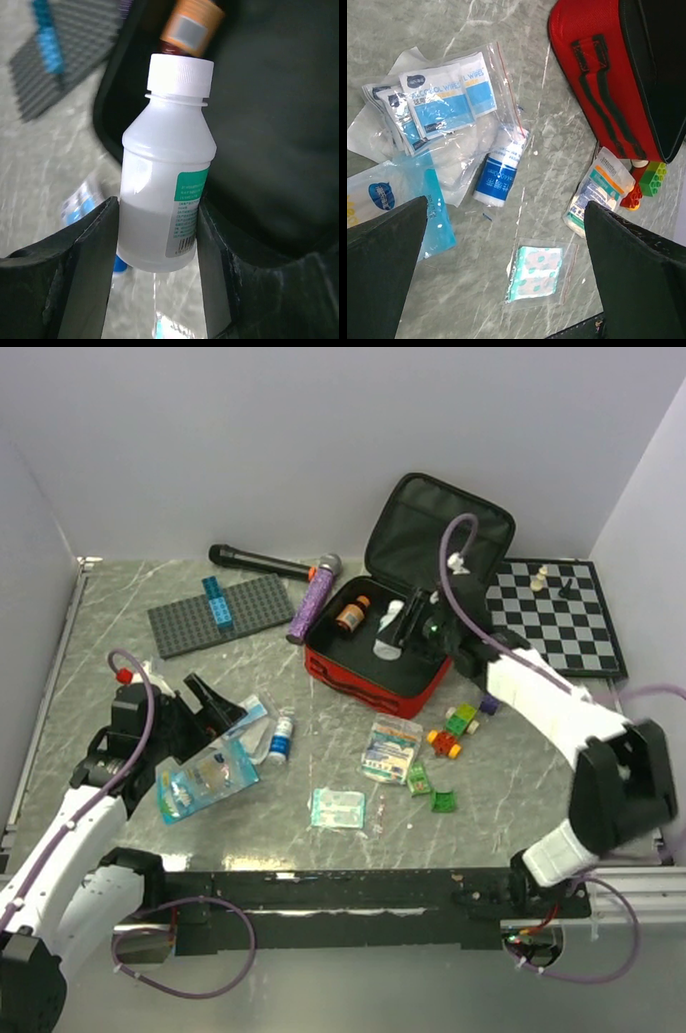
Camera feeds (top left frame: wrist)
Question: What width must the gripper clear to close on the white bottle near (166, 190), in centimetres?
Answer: Around 4.0 centimetres across.

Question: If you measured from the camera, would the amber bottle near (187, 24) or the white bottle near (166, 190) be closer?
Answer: The white bottle is closest.

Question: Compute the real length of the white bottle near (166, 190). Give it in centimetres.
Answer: About 9.8 centimetres, I think.

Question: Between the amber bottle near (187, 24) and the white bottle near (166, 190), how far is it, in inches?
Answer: About 8.1 inches, straight-line.

